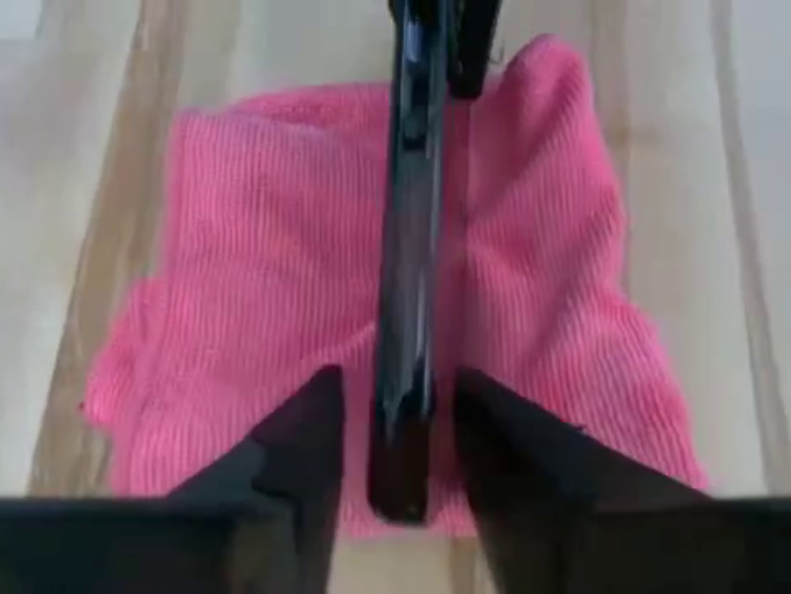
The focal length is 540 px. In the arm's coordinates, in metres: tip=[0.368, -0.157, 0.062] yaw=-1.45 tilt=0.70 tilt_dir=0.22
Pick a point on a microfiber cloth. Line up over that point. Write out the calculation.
Microfiber cloth: pixel (252, 311)
Going straight down, the gripper lands at: (402, 395)
Offset right in the picture ~ -0.042 m
Offset up in the picture ~ 0.029 m
Picture right, in the arm's axes = (cos(yaw), sin(yaw)) = (cos(-1.45), sin(-1.45)) = (0.121, -0.993)
Picture up, in the arm's axes = (-sin(yaw), cos(yaw)) = (0.993, 0.121)
Move = offset right * picture right + offset up * picture up = -0.042 * (0.121, -0.993) + 0.029 * (0.993, 0.121) = (0.024, 0.045) m
Target = tip + move = (0.368, -0.157) + (0.024, 0.045) = (0.392, -0.112) m
Length of the move = sqrt(0.024**2 + 0.045**2) = 0.051 m
Lined up already (within 0.02 m)? 0.051 >= 0.02, so no
